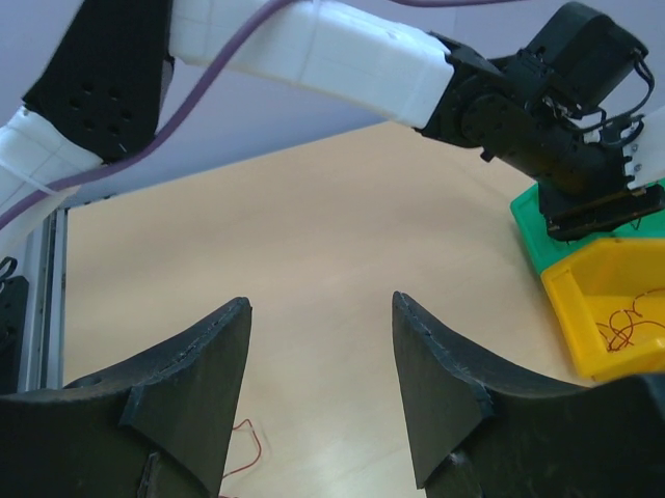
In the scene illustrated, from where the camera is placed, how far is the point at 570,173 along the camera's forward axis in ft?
1.13

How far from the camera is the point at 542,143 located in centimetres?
31.9

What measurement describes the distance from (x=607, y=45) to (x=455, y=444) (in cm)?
32.9

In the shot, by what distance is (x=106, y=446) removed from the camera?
56mm

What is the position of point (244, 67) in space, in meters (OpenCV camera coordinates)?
(-0.056, -0.114, 0.253)

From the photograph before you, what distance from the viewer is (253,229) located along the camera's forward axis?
0.55m

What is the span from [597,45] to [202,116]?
1.772ft

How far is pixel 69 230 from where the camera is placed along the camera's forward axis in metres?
0.57

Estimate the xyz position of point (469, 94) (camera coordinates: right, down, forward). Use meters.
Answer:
(0.094, -0.109, 0.284)

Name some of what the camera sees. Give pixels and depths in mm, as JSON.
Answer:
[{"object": "yellow bin", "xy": [577, 332], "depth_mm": 363}]

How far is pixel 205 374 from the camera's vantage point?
0.318 ft

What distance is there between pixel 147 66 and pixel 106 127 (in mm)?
47

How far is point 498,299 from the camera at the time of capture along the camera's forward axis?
1.443 ft

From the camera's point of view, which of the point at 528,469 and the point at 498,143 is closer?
the point at 528,469

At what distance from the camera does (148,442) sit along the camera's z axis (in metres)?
0.07

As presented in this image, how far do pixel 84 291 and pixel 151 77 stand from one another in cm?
34.8

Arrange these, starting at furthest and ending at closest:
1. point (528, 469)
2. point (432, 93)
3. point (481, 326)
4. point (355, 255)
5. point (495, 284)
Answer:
point (355, 255)
point (495, 284)
point (481, 326)
point (432, 93)
point (528, 469)

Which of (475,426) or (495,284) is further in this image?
(495,284)
